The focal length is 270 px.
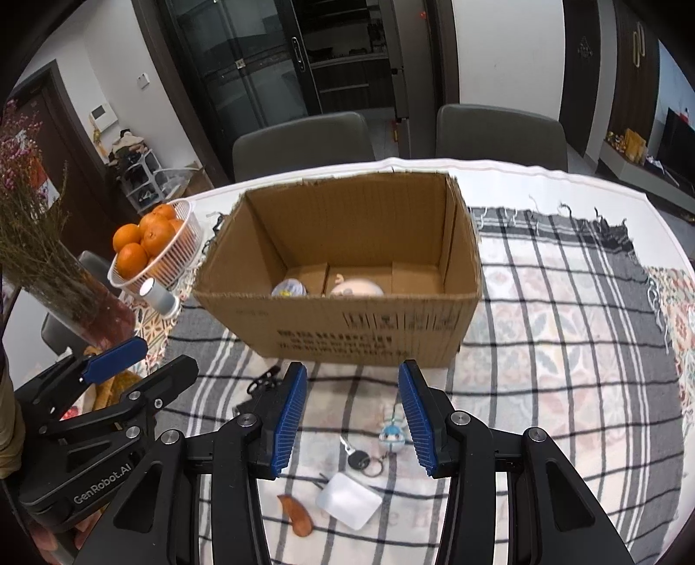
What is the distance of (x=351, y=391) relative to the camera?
0.939 feet

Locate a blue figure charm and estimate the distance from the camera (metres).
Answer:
(391, 437), 0.229 metres

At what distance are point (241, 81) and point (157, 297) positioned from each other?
1.43 metres

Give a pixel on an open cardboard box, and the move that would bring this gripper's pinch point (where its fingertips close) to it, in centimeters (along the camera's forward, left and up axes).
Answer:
(348, 335), offset (9.2, 0.4, 0.7)

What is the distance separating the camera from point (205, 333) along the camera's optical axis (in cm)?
36.8

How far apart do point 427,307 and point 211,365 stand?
31.1 centimetres

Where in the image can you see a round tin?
[289, 288]

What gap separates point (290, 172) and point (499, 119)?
21.38 inches

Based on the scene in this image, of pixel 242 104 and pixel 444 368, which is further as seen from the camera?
pixel 242 104

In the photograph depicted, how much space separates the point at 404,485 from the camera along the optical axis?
0.718 ft

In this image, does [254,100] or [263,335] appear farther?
[254,100]

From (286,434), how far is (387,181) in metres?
0.24

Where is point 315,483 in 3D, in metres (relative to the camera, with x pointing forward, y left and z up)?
(0.233, 0.038, -0.195)

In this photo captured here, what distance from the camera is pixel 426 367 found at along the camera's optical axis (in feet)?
0.90

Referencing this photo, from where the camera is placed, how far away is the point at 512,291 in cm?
31.5

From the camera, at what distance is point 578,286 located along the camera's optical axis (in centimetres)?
29.3

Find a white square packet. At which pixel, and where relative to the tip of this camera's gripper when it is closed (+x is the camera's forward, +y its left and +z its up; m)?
(348, 500), offset (0.072, 0.005, -0.154)

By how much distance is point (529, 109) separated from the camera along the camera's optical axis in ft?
2.90

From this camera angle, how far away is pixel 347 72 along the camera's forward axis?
225.2 cm

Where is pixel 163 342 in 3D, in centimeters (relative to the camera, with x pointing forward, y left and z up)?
(37.8, 32.8, -7.4)
